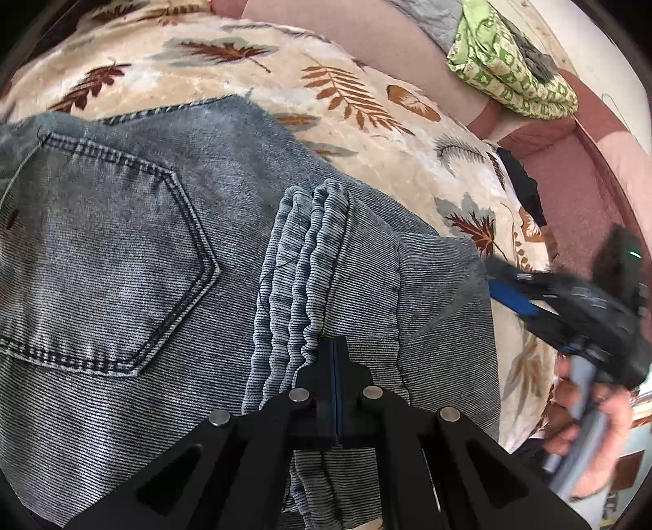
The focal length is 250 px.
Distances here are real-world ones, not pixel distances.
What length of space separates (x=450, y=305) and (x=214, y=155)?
18.2 cm

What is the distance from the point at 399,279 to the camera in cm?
15.0

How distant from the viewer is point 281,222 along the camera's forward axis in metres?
0.127

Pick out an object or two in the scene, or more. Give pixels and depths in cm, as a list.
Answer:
- jeans (143, 253): 8.6 cm
- pants (122, 253): 8.1 cm

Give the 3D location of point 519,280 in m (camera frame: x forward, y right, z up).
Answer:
(0.152, 0.151, 0.000)

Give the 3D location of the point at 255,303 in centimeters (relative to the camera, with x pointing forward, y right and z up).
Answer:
(10.9, -3.1, -1.0)

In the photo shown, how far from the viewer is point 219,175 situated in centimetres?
11.9

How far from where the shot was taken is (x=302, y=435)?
66mm

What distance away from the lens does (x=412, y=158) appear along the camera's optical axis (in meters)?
0.242

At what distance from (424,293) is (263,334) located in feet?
0.353

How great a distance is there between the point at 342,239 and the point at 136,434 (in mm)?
132

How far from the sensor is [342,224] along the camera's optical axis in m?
0.131

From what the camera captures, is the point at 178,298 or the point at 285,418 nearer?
the point at 285,418

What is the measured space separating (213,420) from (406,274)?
136 millimetres

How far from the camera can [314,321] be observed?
0.112 metres

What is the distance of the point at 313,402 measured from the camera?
77 mm
